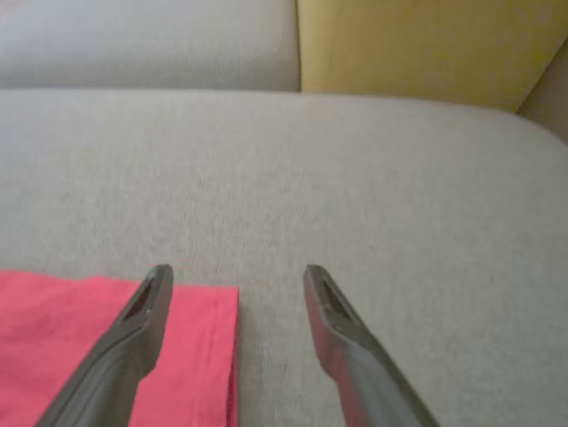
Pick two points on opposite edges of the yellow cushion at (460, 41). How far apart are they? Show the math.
Physical size ≈ 31.9 cm
Endpoints: (299, 41), (562, 41)
Size in the image = 562 - 299 = 263 px
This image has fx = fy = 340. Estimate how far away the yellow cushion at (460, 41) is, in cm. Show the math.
Distance = focal length × physical size / size in the image = 340 × 31.9 / 263 = 41.2 cm
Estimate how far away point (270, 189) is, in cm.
28.1
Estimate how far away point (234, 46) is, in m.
0.53
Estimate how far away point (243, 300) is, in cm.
22.4
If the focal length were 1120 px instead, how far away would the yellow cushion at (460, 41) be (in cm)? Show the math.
Distance = focal length × physical size / size in the image = 1120 × 31.9 / 263 = 135.8 cm
